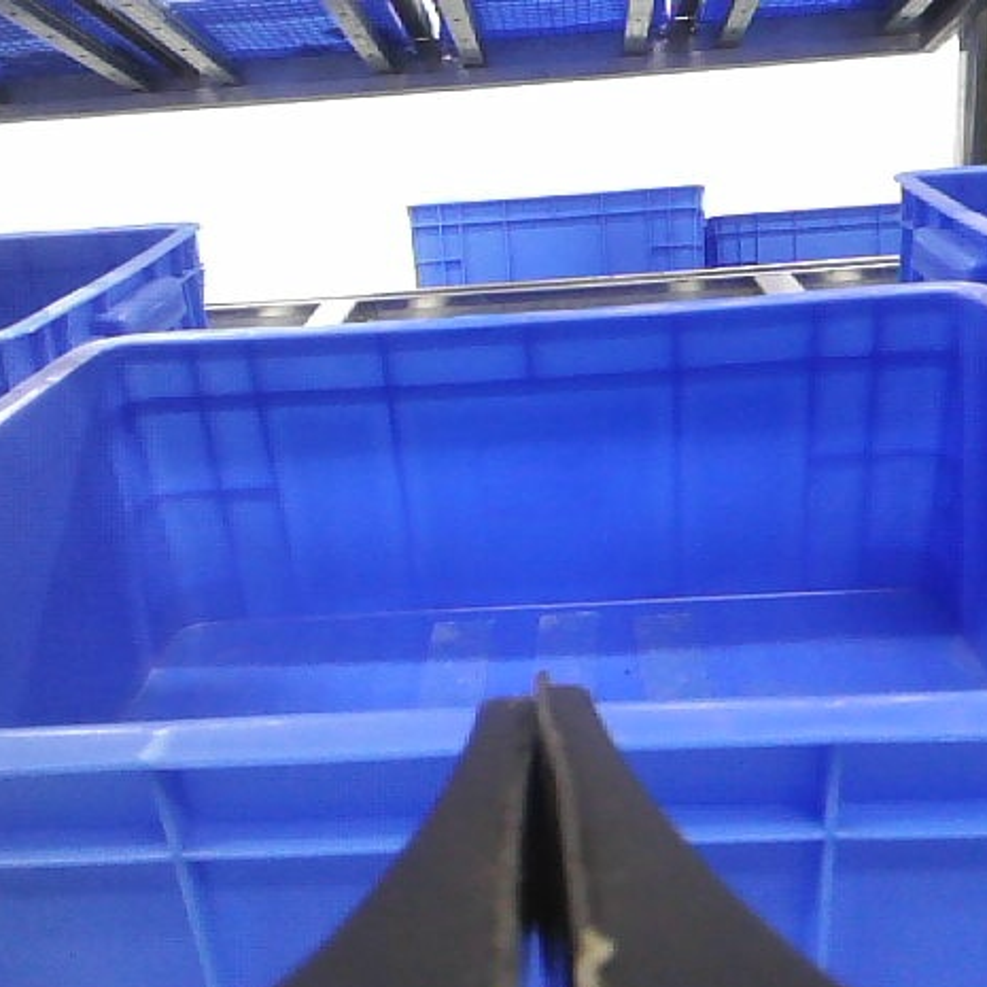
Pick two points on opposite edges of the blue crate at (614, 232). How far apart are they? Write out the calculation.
Physical span ≈ 41.7 cm
Opposite edges: (414, 247), (702, 226)
Span in the image = √((702 - 414)² + (247 - 226)²) = 289 px
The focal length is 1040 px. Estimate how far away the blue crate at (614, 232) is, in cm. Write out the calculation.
Depth = focal length × physical span / span in the image = 1040 × 41.7 / 289 = 150.1 cm
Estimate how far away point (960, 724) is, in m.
0.206
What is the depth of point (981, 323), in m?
0.465
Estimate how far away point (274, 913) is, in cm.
23.5
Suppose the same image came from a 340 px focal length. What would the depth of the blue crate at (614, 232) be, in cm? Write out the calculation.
Depth = focal length × physical span / span in the image = 340 × 41.7 / 289 = 49.1 cm
